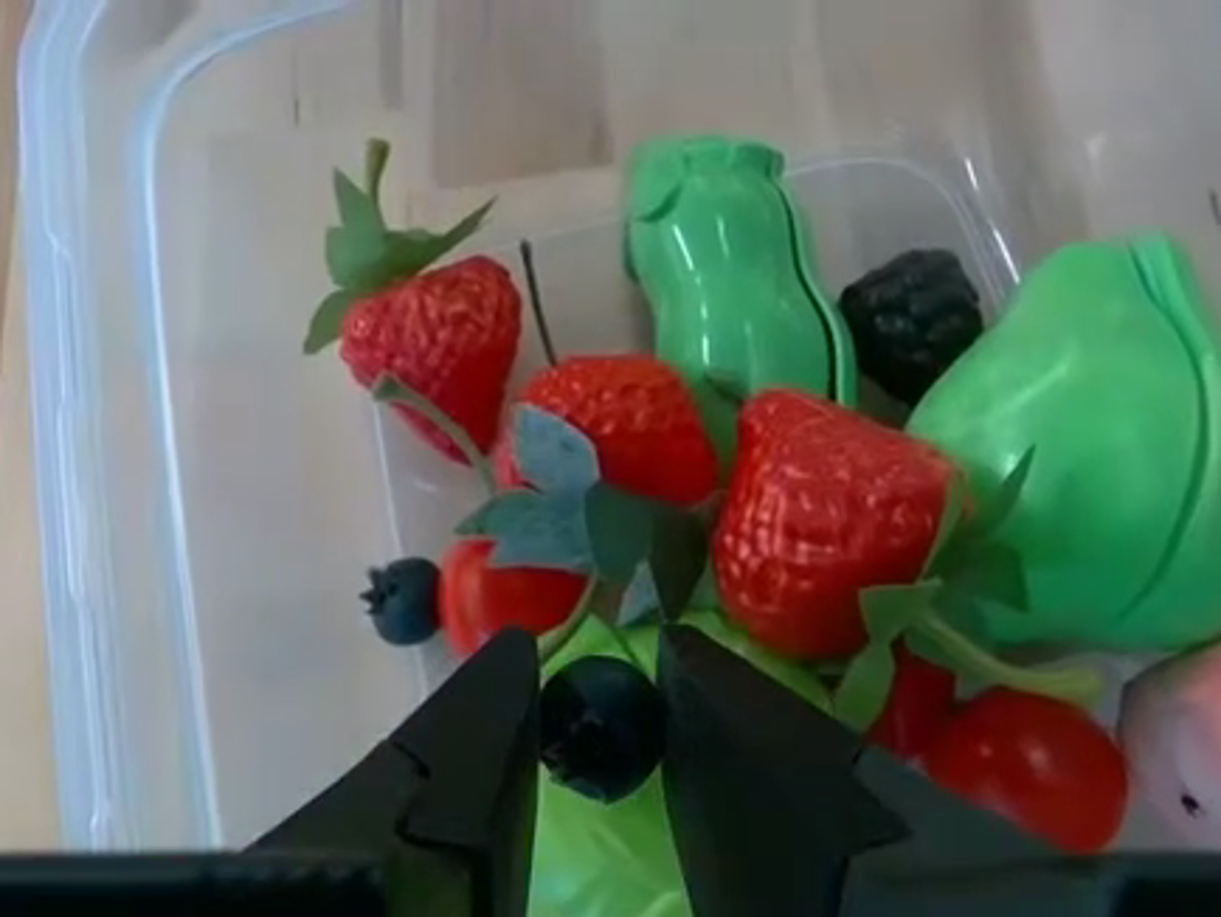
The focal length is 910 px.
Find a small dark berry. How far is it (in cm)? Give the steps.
Position in the image: (600, 699)
Endpoints: (603, 656), (603, 803)
Span in pixels = 803 - 656 = 147 px
Actual span: about 1.5 cm
Distance = focal length * actual span / span in pixels = 910 * 1.5 / 147 = 9.3 cm
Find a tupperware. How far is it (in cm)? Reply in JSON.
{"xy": [994, 127], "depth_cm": 17.7}
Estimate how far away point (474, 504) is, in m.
0.171
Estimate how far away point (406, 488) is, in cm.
17.4
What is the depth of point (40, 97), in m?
0.210
